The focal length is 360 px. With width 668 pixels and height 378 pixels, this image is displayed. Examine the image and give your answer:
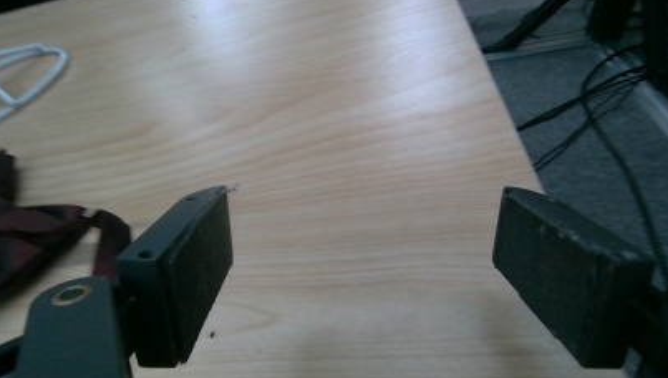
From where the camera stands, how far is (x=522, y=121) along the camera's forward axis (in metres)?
1.092

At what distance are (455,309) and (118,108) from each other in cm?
25.7

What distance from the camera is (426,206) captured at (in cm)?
14.4

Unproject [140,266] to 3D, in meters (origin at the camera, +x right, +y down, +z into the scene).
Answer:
(-0.034, 0.014, 0.063)

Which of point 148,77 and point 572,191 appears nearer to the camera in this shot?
point 148,77

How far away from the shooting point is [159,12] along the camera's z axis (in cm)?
37.0

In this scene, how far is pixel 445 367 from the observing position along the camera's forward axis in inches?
4.23

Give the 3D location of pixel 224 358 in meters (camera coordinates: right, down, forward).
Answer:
(-0.038, 0.059, 0.125)

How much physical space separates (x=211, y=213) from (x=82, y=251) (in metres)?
0.127

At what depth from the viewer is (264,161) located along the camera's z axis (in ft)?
0.604

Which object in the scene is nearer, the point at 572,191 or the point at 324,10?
the point at 324,10

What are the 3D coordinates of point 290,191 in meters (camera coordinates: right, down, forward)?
(-0.020, 0.001, 0.167)

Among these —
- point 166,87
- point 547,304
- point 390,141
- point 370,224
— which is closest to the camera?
point 547,304

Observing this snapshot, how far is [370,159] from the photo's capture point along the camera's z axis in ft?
0.549

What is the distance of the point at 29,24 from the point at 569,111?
125.7 cm

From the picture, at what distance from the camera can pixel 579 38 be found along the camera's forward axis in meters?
1.226

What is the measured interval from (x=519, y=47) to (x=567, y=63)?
0.175m

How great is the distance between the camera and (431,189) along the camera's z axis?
0.149 meters

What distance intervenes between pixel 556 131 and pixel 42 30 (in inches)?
45.88

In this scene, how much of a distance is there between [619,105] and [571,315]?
1272mm

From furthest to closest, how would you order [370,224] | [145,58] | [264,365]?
1. [145,58]
2. [370,224]
3. [264,365]

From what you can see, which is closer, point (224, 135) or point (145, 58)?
point (224, 135)

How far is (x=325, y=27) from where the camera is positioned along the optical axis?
0.261 m
